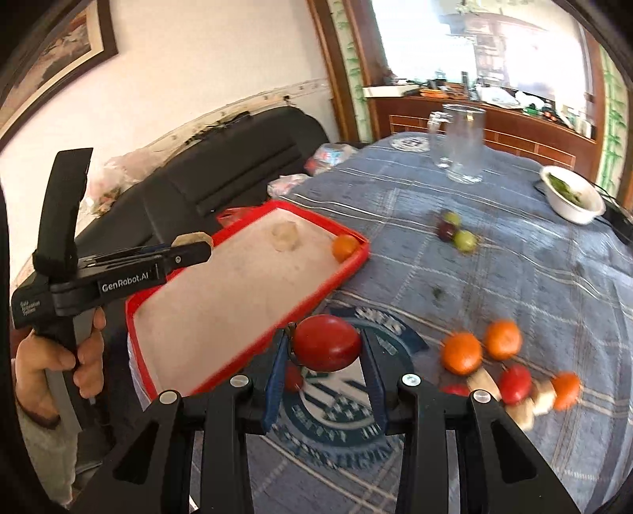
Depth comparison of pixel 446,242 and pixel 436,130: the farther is pixel 436,130.
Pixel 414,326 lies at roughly 221 millimetres from the camera.
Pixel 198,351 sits 238 millimetres from the camera.
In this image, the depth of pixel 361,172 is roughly 482 millimetres.
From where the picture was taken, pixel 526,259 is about 236 millimetres away.
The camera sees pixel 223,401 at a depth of 62 millimetres.
